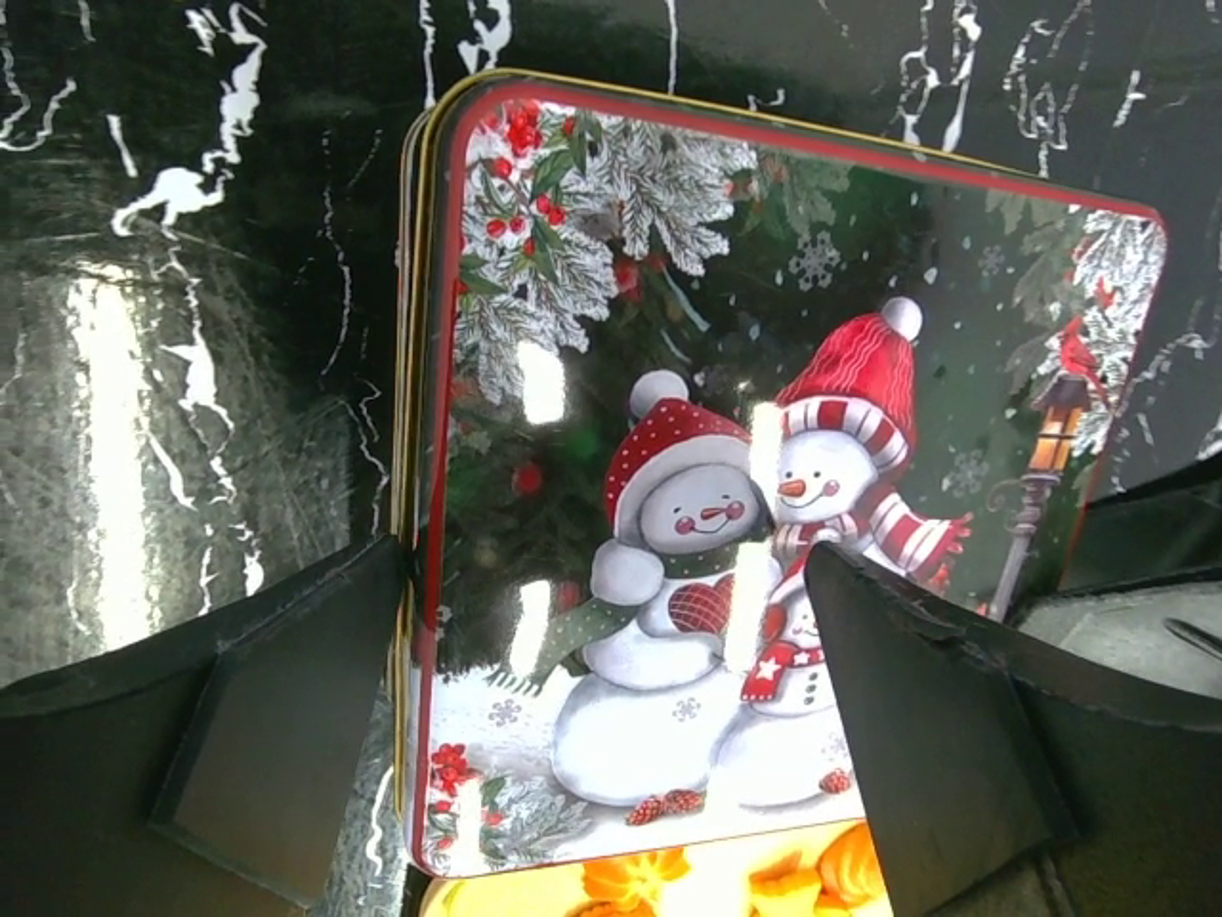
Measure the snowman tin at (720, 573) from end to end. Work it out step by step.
True size ≈ 16.4 cm
Edges: (672, 846), (799, 125)
Apparent size = sqrt((799 - 672)^2 + (846 - 125)^2) = 732 px
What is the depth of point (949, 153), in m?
0.216
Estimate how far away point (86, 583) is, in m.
0.176
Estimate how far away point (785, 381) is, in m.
0.149
